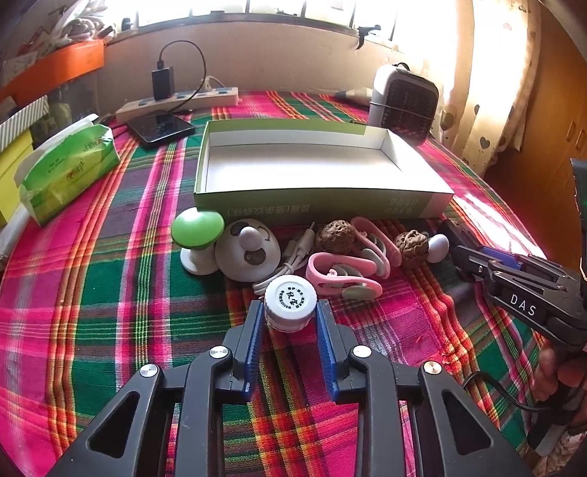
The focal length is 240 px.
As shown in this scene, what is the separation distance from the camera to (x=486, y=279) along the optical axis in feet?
0.417

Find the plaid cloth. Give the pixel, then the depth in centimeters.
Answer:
(99, 293), 11.8 centimeters

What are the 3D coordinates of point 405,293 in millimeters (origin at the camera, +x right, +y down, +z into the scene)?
(82, 39, 153)

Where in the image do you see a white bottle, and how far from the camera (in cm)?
(290, 303), 11.4 cm

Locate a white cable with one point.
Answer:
[297, 251]

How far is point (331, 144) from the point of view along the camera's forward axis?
29.1cm

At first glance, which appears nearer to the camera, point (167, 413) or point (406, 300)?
point (167, 413)

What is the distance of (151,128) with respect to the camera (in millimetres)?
276

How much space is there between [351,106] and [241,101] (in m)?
0.266

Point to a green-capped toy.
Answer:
(198,236)

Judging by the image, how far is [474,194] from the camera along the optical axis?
0.293 m

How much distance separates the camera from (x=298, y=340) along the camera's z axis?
0.122m

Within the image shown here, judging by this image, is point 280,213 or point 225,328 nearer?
point 225,328

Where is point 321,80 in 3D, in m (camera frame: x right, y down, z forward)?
(0.079, -0.436, 0.537)

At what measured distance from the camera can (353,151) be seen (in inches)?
11.51

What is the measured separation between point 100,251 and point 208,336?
0.118m

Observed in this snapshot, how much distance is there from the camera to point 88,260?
0.436 ft

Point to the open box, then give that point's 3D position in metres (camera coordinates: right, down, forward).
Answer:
(320, 205), at (0.020, -0.024, 0.171)

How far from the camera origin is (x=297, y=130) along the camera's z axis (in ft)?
0.878

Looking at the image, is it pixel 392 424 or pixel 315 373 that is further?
pixel 315 373

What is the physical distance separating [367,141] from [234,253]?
0.258 m

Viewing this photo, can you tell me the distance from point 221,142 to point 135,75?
0.432 metres
